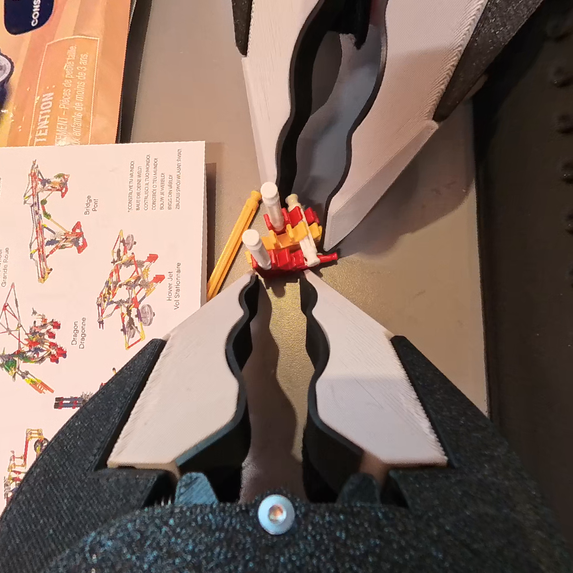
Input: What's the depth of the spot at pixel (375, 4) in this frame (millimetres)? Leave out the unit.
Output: 132
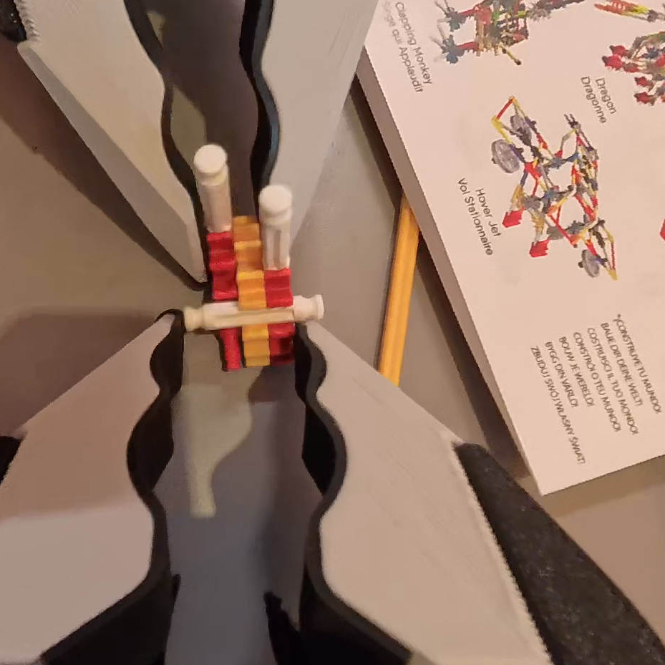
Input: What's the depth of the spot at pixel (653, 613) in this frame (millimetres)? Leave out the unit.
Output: 158
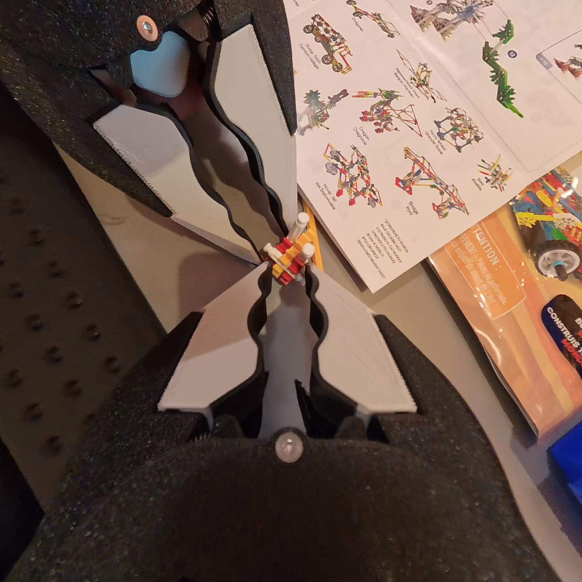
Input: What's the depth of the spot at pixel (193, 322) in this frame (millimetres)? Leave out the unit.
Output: 90
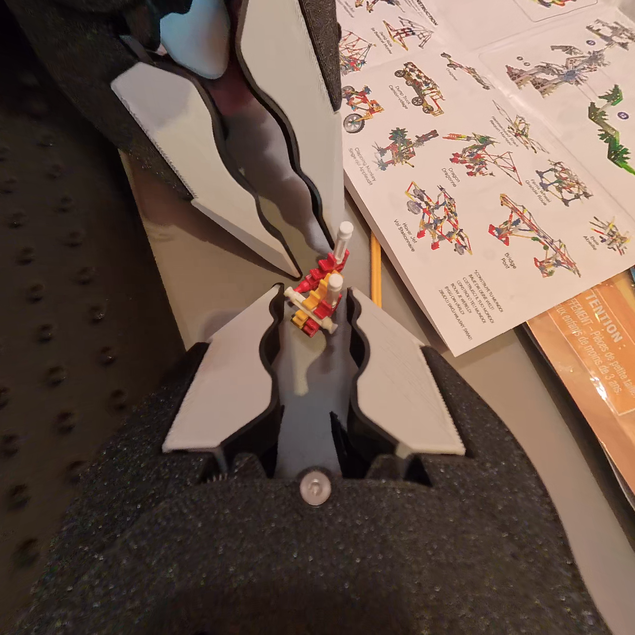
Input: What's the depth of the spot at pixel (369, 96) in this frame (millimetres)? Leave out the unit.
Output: 172
